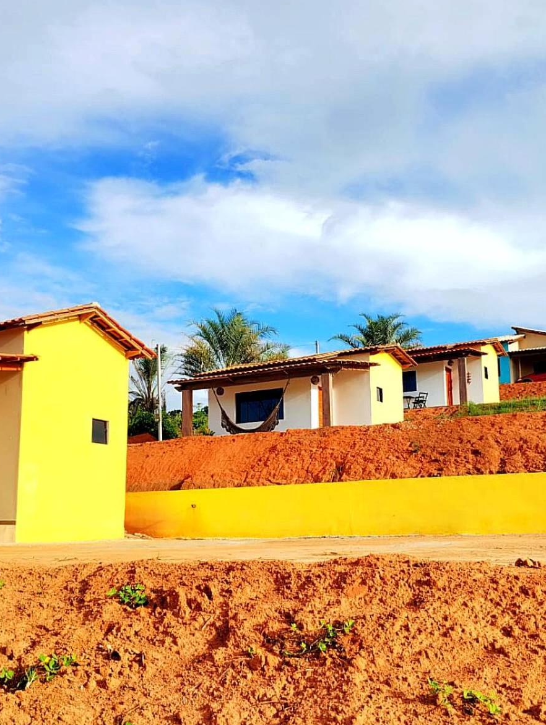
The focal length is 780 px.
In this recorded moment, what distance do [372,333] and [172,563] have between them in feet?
111

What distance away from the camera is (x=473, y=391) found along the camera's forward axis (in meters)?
33.1

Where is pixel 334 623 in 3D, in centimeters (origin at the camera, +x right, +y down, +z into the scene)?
(43, 181, 535)

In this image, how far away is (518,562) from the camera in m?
7.21

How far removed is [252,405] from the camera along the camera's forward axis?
29.0 m

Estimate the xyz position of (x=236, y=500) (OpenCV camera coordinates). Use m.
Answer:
(-0.84, 3.16, 17.76)

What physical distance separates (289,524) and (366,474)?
3.78 meters

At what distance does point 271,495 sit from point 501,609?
40.1ft

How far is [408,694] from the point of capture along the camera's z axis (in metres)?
4.61

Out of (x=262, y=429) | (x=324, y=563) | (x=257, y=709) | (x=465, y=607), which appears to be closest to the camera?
(x=257, y=709)

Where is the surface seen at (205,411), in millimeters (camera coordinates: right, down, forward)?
(-3572, 2579, 40990)

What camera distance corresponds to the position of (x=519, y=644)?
5077 mm

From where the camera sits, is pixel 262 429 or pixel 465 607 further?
pixel 262 429

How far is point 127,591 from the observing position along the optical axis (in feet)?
20.0

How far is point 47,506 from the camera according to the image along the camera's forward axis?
15242 mm

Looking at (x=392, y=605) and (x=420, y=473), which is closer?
(x=392, y=605)

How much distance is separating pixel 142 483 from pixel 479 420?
394 inches

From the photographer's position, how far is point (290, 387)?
27.8 m

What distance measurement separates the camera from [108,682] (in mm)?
4963

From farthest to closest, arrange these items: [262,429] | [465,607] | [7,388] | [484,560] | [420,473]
[262,429] → [420,473] → [7,388] → [484,560] → [465,607]

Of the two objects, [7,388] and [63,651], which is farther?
[7,388]

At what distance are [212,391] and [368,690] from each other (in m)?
25.5

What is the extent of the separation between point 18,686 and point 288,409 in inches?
901
